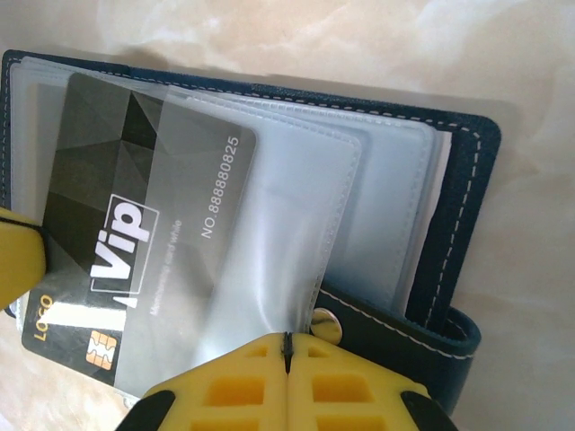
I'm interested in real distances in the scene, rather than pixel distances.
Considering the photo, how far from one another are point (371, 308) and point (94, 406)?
4.95 inches

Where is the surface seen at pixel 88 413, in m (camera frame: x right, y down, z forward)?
(-0.080, 0.078, 0.141)

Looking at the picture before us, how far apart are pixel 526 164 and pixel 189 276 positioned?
85 mm

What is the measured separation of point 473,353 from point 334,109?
59 millimetres

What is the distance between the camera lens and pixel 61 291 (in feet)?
0.35

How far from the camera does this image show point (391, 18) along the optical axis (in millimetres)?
80

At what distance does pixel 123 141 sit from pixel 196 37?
3.6cm

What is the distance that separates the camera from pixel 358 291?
8.0 cm

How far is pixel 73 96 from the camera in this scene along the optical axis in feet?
0.32

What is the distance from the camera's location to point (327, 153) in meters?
0.08

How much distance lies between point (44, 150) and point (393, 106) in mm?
105

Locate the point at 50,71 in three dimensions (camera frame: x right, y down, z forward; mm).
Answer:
(-72, -45, 106)

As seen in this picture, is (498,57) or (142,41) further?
(142,41)

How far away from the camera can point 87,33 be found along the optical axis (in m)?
0.12

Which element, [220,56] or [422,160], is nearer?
[422,160]

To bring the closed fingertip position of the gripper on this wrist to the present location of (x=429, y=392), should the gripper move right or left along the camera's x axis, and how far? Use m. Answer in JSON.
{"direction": "right", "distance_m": 0.028}

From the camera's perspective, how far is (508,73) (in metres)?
0.07

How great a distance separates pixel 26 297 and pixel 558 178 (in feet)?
0.49

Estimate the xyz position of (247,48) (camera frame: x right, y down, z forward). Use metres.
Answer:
(-0.011, -0.046, 0.094)

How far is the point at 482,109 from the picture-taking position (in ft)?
0.25

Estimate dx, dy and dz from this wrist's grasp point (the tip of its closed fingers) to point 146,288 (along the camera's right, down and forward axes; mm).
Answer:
(-40, -16, 6)

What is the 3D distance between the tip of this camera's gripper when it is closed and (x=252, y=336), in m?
0.01

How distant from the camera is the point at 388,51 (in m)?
0.08

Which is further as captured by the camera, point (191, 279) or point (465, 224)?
point (191, 279)

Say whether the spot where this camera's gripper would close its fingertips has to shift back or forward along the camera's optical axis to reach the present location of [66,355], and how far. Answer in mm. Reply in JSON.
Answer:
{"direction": "forward", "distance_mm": 18}
